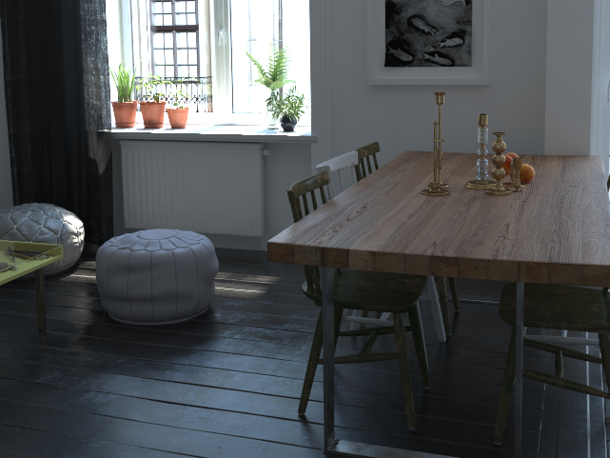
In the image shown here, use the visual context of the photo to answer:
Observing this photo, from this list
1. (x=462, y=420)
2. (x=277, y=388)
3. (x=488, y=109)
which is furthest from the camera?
(x=488, y=109)

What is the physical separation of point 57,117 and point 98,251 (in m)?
1.63

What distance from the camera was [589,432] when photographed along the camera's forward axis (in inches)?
116

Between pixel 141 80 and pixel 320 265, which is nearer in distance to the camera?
pixel 320 265

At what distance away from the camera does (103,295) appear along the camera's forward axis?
4098 mm

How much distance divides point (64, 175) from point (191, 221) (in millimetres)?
916

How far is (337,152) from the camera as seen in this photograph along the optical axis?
501 cm

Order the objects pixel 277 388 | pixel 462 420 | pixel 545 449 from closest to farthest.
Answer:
pixel 545 449, pixel 462 420, pixel 277 388

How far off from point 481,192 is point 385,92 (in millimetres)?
1578

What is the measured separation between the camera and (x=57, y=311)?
4.25 m

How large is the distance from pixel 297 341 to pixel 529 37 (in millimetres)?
2113

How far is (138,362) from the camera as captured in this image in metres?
3.60

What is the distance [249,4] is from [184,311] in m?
2.38

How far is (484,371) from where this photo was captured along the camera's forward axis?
3479 mm

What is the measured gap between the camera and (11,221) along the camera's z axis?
476 centimetres

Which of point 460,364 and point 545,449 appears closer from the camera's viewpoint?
point 545,449

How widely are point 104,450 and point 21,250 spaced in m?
8.66

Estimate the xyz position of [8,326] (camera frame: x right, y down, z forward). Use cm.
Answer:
(-143, 47, 405)

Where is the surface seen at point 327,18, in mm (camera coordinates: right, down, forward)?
(135, -1230, 4824)

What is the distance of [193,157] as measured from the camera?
5.34 m

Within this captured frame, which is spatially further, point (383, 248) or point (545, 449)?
point (545, 449)

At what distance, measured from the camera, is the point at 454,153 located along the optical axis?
455 cm

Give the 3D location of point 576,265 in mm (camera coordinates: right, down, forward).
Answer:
(741, 96, 2349)
